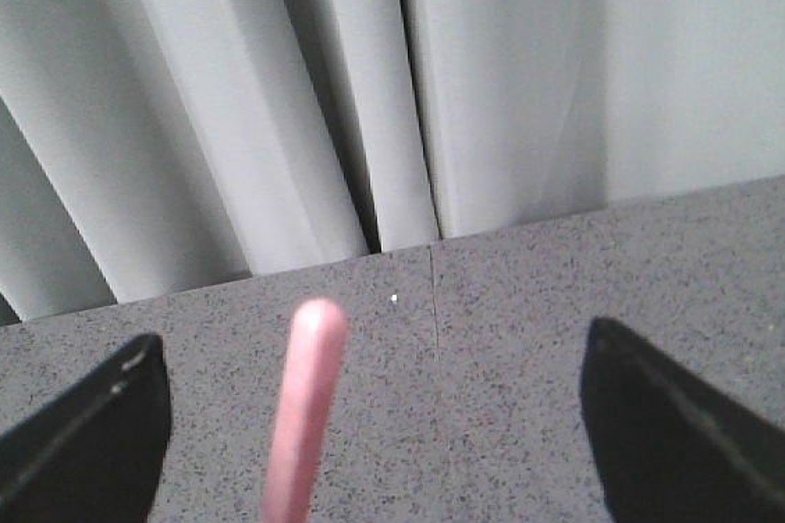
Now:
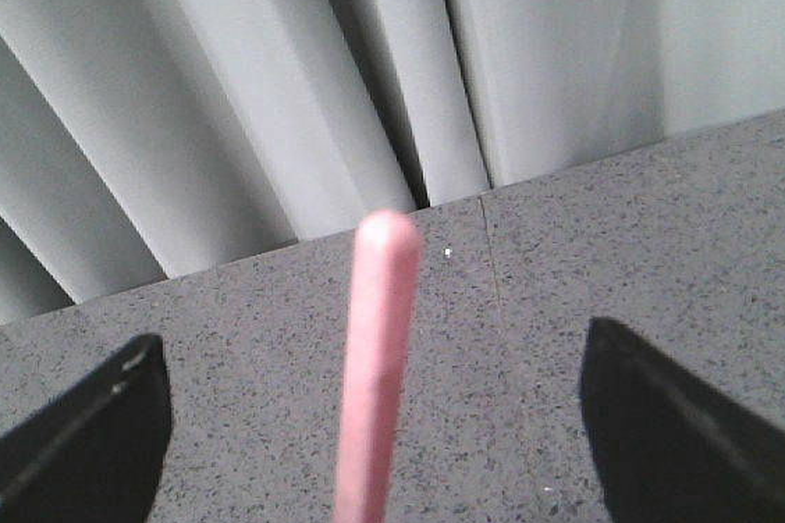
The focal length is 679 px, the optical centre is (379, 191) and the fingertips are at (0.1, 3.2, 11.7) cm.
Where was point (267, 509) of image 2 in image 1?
out of view
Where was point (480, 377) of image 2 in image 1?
[413, 423]
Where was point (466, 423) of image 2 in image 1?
[396, 467]
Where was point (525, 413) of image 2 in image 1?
[452, 461]
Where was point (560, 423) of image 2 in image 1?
[483, 472]
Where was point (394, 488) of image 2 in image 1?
out of view
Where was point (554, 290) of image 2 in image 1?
[490, 342]
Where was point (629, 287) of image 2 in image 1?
[559, 345]
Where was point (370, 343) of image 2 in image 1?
[297, 408]
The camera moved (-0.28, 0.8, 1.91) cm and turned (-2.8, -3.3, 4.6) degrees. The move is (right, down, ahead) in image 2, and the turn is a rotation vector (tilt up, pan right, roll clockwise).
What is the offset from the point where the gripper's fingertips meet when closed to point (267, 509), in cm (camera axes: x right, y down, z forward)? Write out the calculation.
In image 1: out of view, so can't triangulate
Depth ~ 30.9 cm
Right of the camera ~ -5.0 cm
Down from the camera ~ 14.3 cm
Offset = (right, down, depth) - fingertips = (-5.0, 14.3, 30.9) - (0.1, 3.2, 11.7) = (-5.1, 11.1, 19.2) cm
Would the fingertips close on that exact spot? no
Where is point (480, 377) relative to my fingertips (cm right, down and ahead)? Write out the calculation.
In image 1: (413, 423)
Lens distortion: small, but the point shifts too little to triangulate reliably
Depth ~ 32.8 cm
Right of the camera = (x - centre x) * depth / focal length = (480 - 379) * 32.8 / 679 = 4.9 cm
Down from the camera = (y - centre y) * depth / focal length = (377 - 191) * 32.8 / 679 = 9.0 cm
Offset = (right, down, depth) - fingertips = (4.9, 9.0, 32.8) - (0.1, 3.2, 11.7) = (4.8, 5.8, 21.1) cm
Would the fingertips close on that exact spot? no
